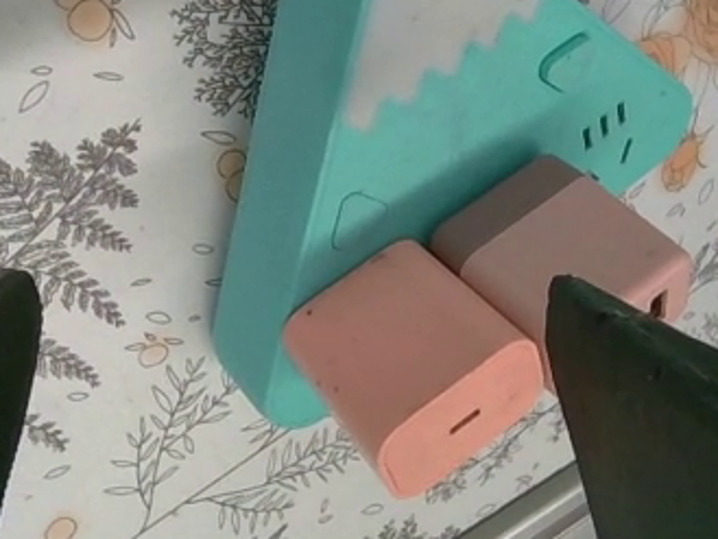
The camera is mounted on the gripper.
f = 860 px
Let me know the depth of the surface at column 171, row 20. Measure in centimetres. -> 19.9 cm
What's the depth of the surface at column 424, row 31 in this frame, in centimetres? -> 18.1 cm
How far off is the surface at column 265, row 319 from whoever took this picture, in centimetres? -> 20.6 cm
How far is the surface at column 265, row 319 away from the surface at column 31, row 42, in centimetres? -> 8.4 cm
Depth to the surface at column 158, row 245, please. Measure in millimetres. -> 220 mm
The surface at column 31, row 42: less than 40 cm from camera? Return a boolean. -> true
